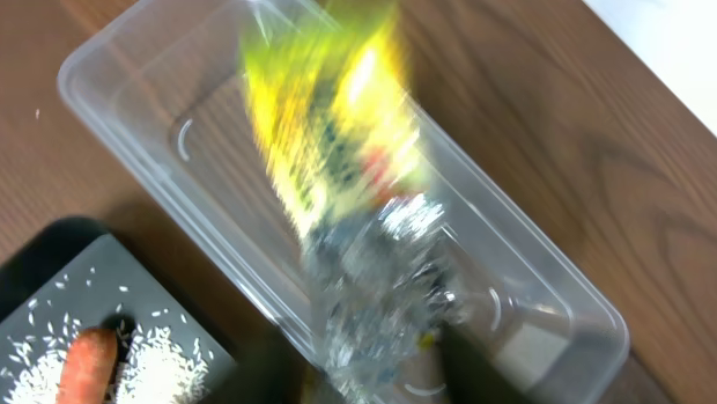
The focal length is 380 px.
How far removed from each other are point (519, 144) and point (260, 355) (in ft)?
0.995

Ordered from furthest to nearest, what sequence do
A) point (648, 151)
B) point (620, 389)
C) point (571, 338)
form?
point (648, 151)
point (620, 389)
point (571, 338)

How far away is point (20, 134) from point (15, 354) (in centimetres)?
15.7

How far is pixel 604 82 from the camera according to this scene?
13.19 inches

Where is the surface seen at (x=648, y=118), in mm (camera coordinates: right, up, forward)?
(260, 75, 334)

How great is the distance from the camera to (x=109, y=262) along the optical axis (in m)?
0.268

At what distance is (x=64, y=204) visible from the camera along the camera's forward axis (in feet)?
0.898

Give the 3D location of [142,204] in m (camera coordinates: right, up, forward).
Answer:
(-0.161, -0.002, 0.279)

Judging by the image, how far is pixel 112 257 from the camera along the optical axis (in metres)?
0.269

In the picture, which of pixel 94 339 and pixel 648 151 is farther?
pixel 648 151

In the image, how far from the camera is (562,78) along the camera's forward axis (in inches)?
13.06

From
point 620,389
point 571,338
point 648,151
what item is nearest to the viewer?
point 571,338

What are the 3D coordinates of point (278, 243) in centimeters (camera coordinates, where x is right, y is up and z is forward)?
(-6.1, -3.1, 28.3)

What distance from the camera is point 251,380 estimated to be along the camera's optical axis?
63 millimetres

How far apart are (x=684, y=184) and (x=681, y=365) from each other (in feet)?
0.500

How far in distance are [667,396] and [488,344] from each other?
6.16 inches

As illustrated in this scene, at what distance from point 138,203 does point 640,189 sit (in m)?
0.412

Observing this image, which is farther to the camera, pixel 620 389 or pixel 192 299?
pixel 620 389

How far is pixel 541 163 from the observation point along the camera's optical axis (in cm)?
31.8

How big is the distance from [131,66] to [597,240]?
36.8 cm

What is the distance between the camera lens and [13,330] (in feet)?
0.840

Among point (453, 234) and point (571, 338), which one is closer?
point (571, 338)

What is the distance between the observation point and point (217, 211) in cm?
28.1
